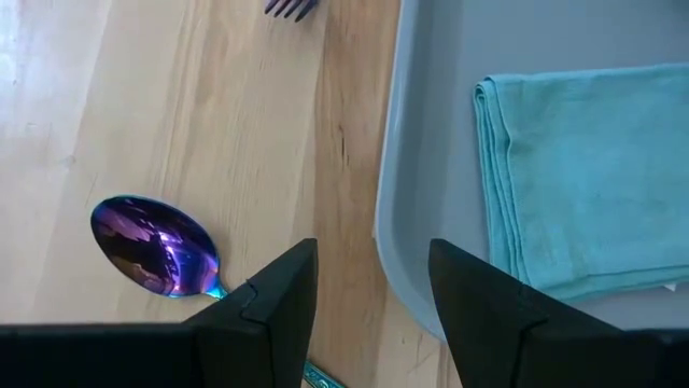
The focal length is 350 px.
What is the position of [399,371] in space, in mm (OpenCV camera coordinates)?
(28, 91, 181)

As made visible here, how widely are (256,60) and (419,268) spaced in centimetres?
15.2

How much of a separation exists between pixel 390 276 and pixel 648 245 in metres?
0.140

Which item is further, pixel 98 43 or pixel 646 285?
pixel 98 43

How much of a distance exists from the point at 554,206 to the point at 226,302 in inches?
7.07

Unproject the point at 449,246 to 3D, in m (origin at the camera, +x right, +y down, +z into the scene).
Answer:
(0.029, 0.014, 0.099)

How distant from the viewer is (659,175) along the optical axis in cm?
19.0

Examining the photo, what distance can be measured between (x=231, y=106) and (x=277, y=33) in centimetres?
5.3

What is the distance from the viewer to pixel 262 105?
0.668 ft

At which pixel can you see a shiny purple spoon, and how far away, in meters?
(156, 246), 0.168 meters

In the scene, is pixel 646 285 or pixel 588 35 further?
pixel 588 35

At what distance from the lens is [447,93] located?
19.9cm

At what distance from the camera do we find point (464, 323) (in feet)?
0.266

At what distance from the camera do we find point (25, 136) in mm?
201

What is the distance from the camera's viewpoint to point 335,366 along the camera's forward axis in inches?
7.15

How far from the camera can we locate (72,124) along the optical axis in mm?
202

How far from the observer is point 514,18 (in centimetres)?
20.8
